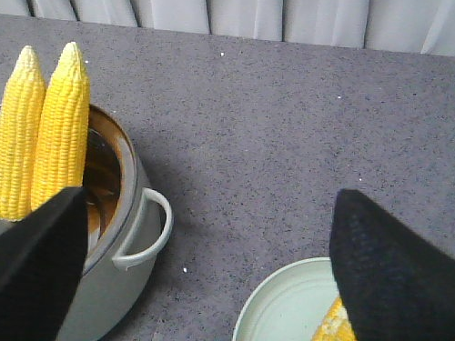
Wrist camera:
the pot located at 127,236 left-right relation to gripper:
left
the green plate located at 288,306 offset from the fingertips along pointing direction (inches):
9.2
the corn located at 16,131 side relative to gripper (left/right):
left
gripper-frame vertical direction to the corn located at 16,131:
down
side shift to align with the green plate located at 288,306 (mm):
73 to the right
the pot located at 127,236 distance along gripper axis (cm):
21.6
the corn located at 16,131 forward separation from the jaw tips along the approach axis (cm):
30.5
